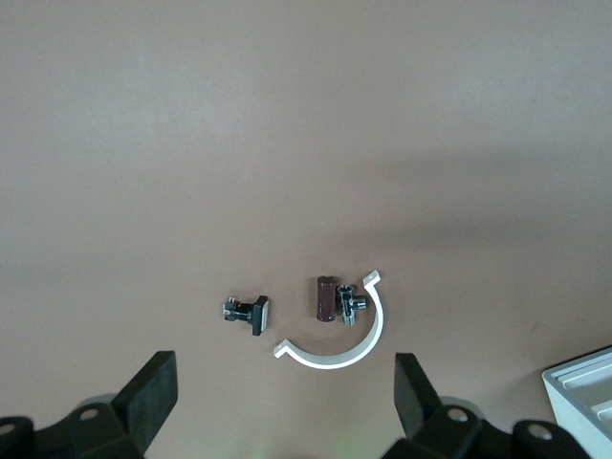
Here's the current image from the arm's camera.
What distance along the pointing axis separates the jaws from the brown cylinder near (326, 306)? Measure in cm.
36.2 centimetres
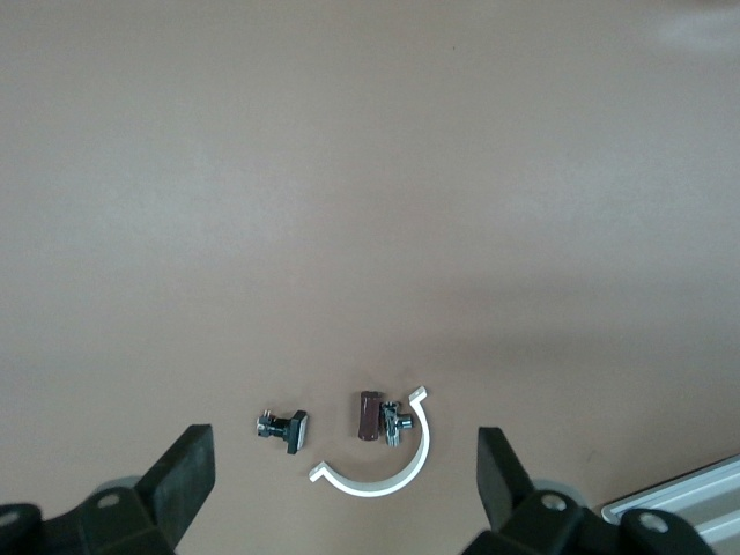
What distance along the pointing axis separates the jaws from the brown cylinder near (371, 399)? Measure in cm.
42.4 centimetres
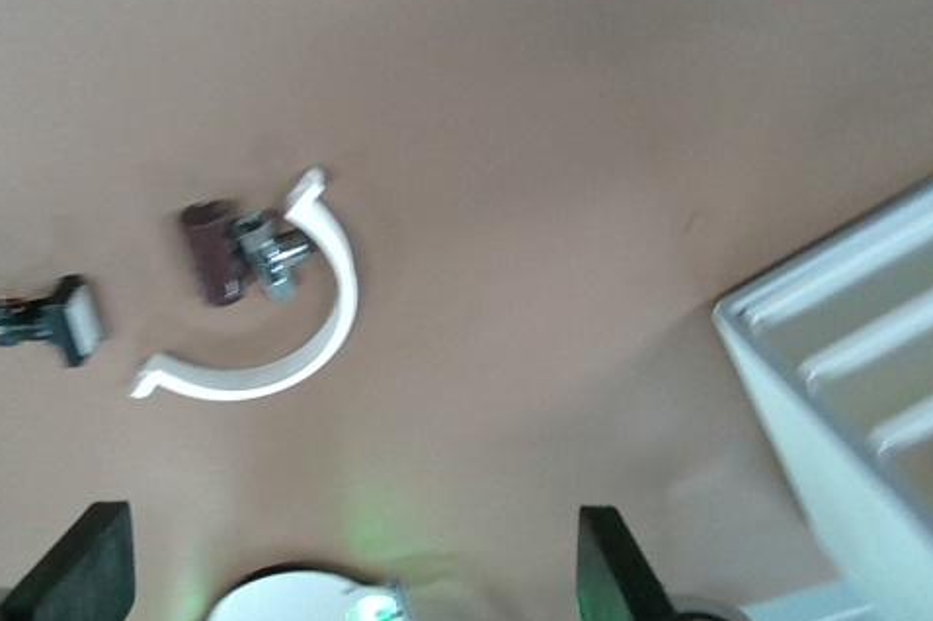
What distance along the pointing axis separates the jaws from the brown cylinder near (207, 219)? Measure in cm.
29.5 centimetres
